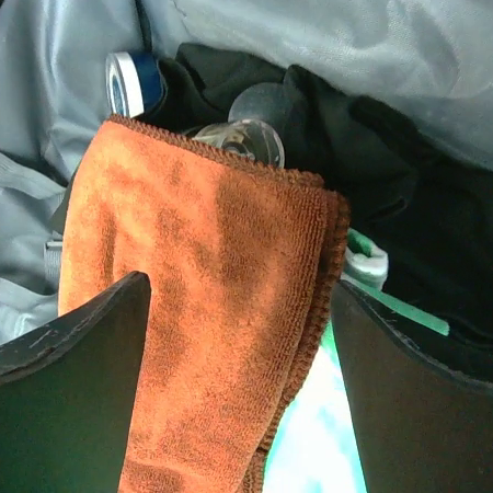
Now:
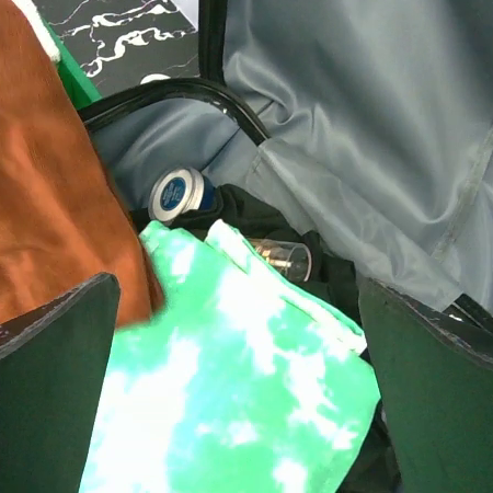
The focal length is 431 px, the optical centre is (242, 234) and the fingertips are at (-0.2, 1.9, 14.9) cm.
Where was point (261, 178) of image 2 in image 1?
[193, 16]
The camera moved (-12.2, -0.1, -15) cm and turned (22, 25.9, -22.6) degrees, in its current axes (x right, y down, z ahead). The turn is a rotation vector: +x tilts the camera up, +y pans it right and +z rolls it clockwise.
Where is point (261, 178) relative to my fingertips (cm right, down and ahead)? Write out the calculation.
Same point in image 1: (193, 16)
Lens distortion: small
Corrected for the turn = (193, 16) rotated by (-22, -25.9, 22.6) degrees = (55, 142)
Disparity in x = 55 − 261 = -206 px
Pixels from centre = 55 − 242 = -187 px
Depth = (focal length × move right − pixels from centre × move ahead) ÷ disparity = (431 × (-12.2) − (-187) × (-15)) ÷ (-206) = (-5258.2 − 2805) ÷ (-206) = -8063.2 ÷ (-206) = 39.1 cm
Right of the camera = (x − centre x) × depth ÷ focal length = (261 − 242) × 39.1 ÷ 431 = 1.7 cm
Down from the camera = (y − centre y) × depth ÷ focal length = (178 − 234) × 39.1 ÷ 431 = -5.1 cm
From the fingertips = (right, down, depth) − fingertips = (1.7, -5.1, 39.1) − (-0.2, 1.9, 14.9) = (1.9, -7.0, 24.2) cm
If I closed now, would that point be between the fingertips? no
